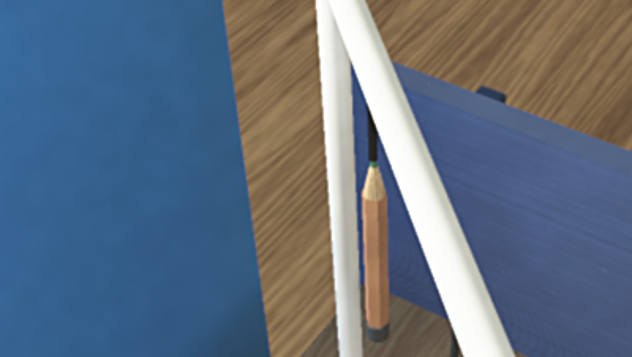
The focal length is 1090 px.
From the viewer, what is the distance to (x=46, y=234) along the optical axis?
0.748m

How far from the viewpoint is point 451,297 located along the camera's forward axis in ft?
1.001

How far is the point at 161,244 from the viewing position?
865 millimetres

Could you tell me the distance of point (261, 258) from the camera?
2.049m
